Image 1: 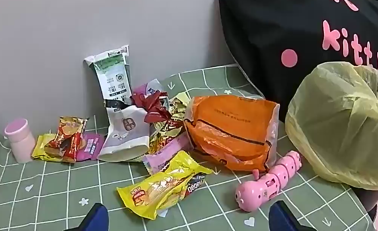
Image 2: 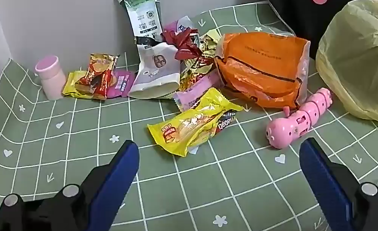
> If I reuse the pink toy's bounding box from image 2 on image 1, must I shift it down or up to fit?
down
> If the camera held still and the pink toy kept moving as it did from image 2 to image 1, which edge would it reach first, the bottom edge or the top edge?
the bottom edge
